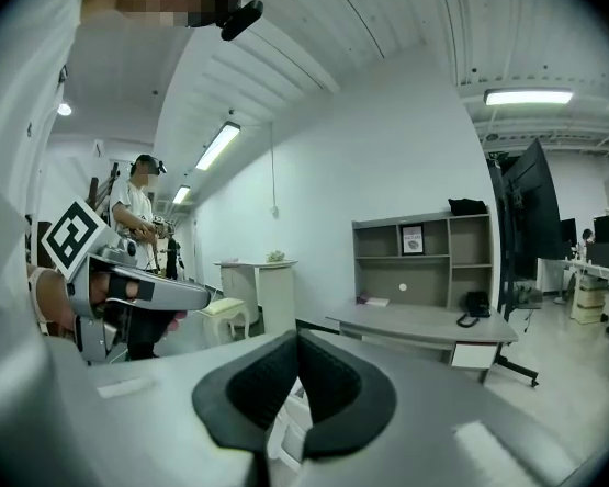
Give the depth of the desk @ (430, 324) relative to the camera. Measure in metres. About 0.689 metres from the camera.
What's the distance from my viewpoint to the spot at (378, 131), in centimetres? I'd say 112.8 centimetres.
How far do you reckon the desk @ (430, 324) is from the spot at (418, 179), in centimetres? ~90.7 centimetres
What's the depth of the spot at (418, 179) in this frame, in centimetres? Estimated at 97.6 centimetres.
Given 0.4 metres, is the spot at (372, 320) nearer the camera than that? Nope
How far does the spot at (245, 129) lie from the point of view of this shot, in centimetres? It's roughly 208.2 centimetres from the lens.
